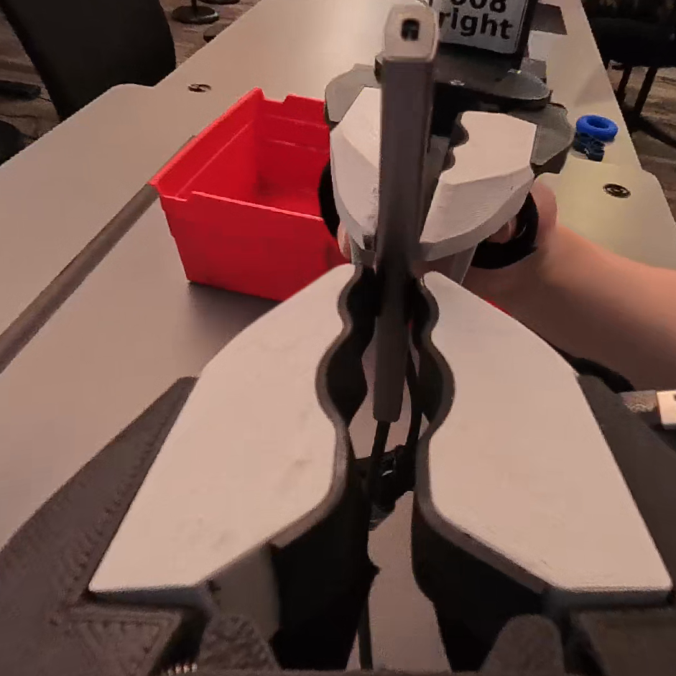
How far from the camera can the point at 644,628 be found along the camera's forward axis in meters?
0.058

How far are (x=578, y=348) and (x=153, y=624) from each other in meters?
0.346

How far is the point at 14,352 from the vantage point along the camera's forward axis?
0.465 metres

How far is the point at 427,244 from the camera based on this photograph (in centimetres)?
14.5

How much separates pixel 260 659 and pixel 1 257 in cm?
57.3

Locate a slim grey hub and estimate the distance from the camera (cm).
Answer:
[400, 194], 10.9 cm

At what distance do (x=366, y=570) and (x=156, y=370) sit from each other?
0.717 ft

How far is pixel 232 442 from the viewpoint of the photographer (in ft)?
0.278

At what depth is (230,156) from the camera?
0.568m

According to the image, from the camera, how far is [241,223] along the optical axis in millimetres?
455

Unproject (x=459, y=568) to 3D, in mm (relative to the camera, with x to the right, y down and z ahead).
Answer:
(15, 28, 70)

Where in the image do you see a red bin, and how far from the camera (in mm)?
(243, 208), 443 mm

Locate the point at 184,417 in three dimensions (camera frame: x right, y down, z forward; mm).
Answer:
(-22, 12, 90)

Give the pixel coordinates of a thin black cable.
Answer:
(373, 462)

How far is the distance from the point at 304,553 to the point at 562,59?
52.33 inches

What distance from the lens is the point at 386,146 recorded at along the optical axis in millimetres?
102

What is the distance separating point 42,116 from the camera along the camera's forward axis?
90.09 inches
